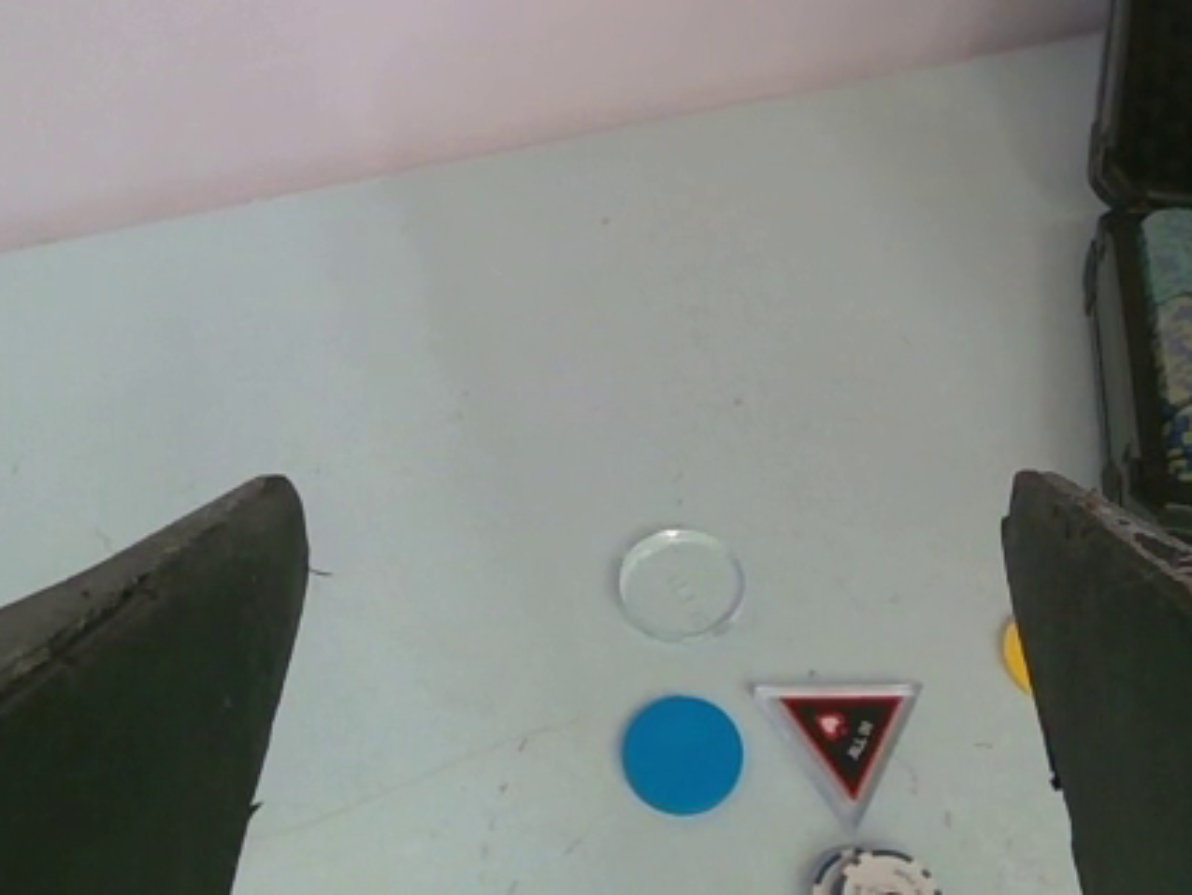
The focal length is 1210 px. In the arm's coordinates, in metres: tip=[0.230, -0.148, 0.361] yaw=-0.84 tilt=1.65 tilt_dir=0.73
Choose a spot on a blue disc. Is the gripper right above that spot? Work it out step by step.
Blue disc: at (680, 753)
Where the gripper would land: below the image
Gap right in the image: about 0.012 m
Gap up in the image: about 0.137 m
Image right, in the arm's axes = (cos(yaw), sin(yaw)) = (cos(-0.84), sin(-0.84)) = (0.667, -0.745)
Image up, in the arm's axes = (-sin(yaw), cos(yaw)) = (0.745, 0.667)
Move = gap right * image right + gap up * image up = 0.012 * (0.667, -0.745) + 0.137 * (0.745, 0.667) = (0.110, 0.082) m
New position = tip + move = (0.230, -0.148) + (0.110, 0.082) = (0.340, -0.066) m
Length of the move = sqrt(0.110^2 + 0.082^2) = 0.137 m
Lined up (within 0.02 m)? 0.137 >= 0.02, so no
